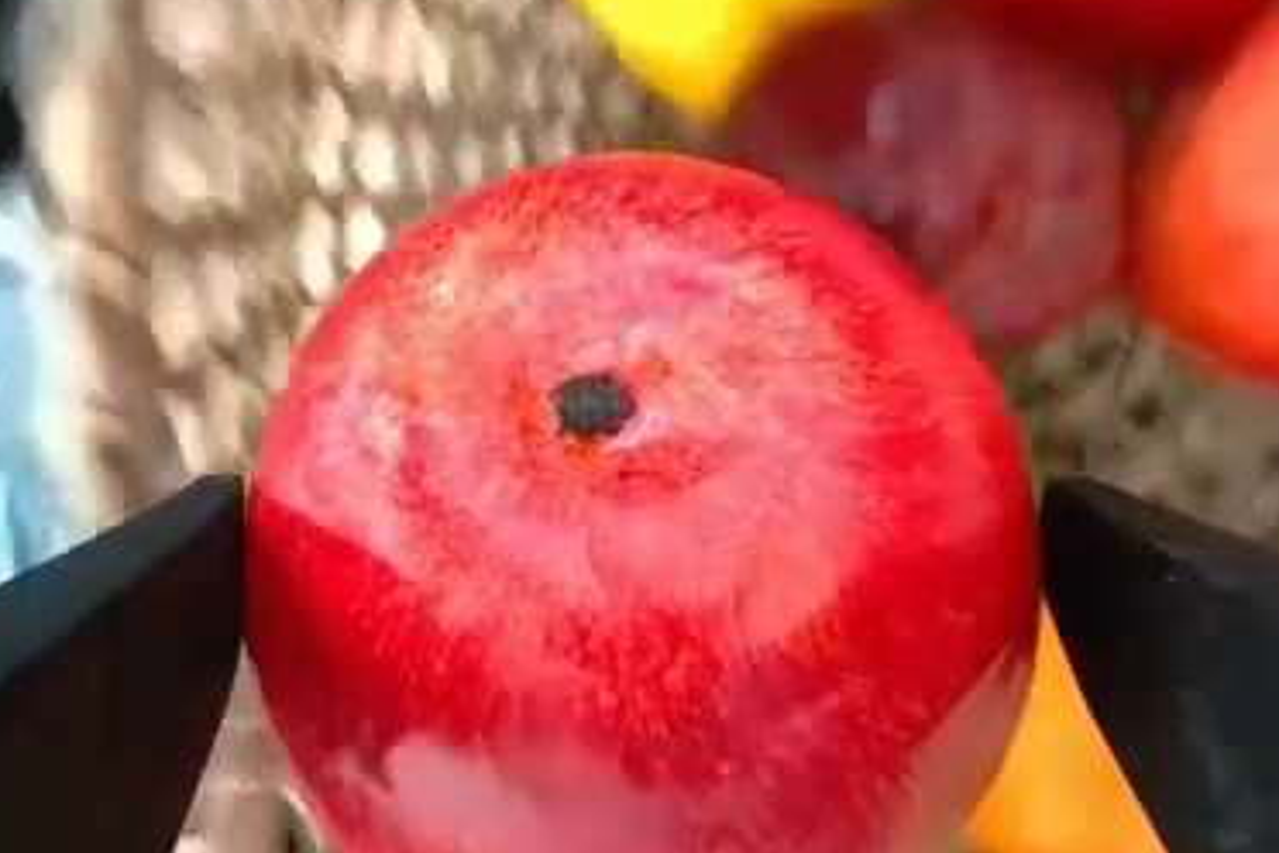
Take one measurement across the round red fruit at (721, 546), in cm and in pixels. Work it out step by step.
Actual size: about 6.6 cm
Edges: (249, 546), (1033, 546)
Size in pixels = 1033 - 249 = 784 px
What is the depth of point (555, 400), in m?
0.09
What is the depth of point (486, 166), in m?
0.32
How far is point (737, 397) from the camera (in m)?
0.09
